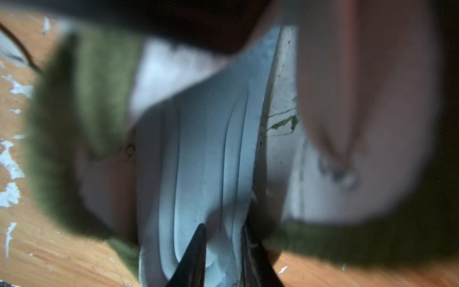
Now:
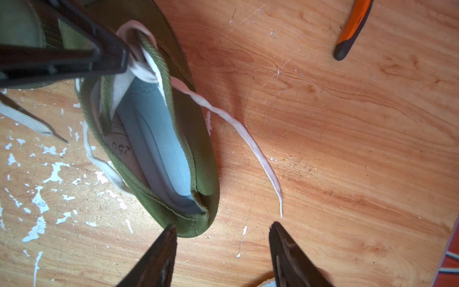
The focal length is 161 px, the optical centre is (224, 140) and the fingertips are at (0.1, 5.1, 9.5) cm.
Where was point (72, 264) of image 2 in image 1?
[56, 246]
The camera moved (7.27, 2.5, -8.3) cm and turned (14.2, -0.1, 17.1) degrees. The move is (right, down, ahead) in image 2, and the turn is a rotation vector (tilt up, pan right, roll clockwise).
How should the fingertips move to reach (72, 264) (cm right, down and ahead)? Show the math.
Match in image 1: (56, 246)
Lens distortion: small
With the camera's turn undone = (56, 246) rotated by (-14.2, 0.1, -17.1) degrees = (64, 380)
Parallax in y = 380 − 264 = 116 px
Pixels from centre = 380 − 140 = 240 px
Depth = (focal length × move down − pixels from centre × move ahead) / parallax = (161 × 2.5 − 240 × (-8.3)) / 116 = (402.5 − (-1992)) / 116 = 2394.5 / 116 = 20.6 cm
Right of the camera ≈ -19.5 cm
Down from the camera ≈ 14.9 cm
From the fingertips = (right, down, depth) − fingertips = (-19.5, 14.9, 20.6) − (0.1, 5.1, 9.5) = (-19.6, 9.8, 11.1) cm
Between the fingers? no
